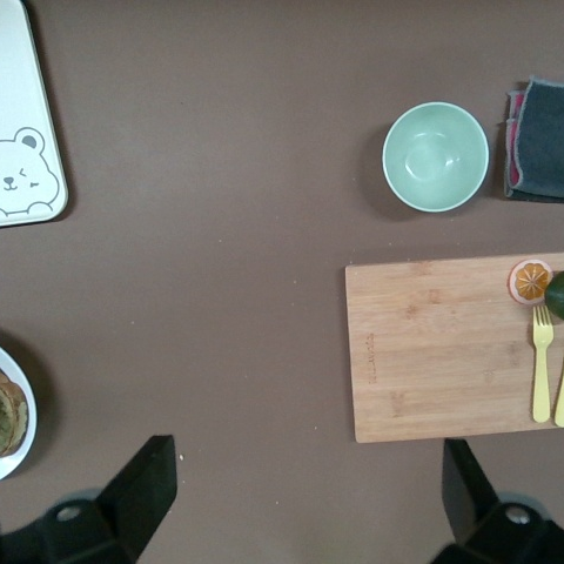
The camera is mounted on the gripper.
Q1. Must the jaws be moved left so they line up with the wooden cutting board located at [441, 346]? True or false?
A1. False

Q2. How much farther forward along the gripper's axis is the wooden cutting board than the fingertips? Round it.
A2. Around 16 in forward.

